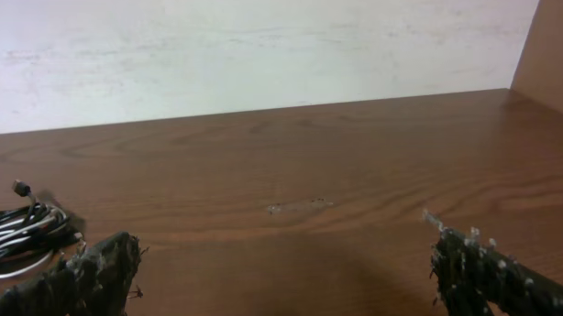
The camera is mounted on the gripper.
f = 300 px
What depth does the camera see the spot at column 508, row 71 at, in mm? About 617 mm.
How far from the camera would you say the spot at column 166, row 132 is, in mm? About 553 mm.
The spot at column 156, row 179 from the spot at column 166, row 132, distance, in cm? About 15.4 cm.
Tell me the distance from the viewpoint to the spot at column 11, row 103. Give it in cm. About 56.3 cm.
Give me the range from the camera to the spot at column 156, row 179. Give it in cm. About 42.6 cm.
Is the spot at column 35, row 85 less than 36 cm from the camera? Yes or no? No.
